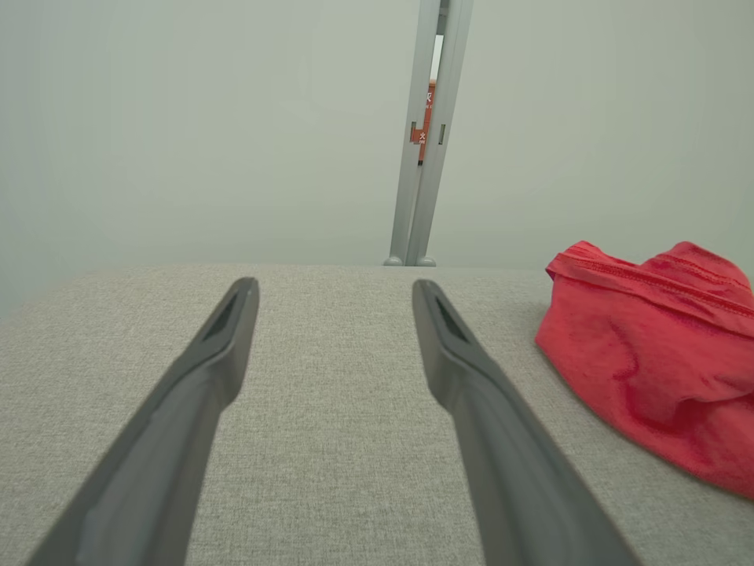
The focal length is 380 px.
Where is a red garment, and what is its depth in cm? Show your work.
Position in the image: (660, 340)
Opposite edges: (656, 454), (749, 286)
Span in pixels = √((749 - 656)² + (454 - 286)²) = 192 px
Actual span ≈ 11.6 cm
Distance = focal length × actual span / span in pixels = 380 × 11.6 / 192 = 23.0 cm
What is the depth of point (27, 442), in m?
0.233
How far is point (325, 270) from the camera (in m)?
0.451
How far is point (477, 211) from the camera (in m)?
0.744
